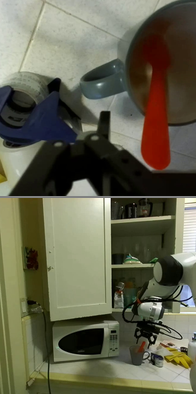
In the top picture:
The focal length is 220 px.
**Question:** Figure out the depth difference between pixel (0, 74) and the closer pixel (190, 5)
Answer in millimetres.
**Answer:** Looks like 96 mm.

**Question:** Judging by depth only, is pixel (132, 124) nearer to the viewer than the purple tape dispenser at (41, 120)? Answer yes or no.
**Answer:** No

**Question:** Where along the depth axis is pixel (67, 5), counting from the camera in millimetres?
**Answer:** Somewhere near 227 mm.

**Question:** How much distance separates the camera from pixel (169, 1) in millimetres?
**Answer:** Looks like 242 mm.

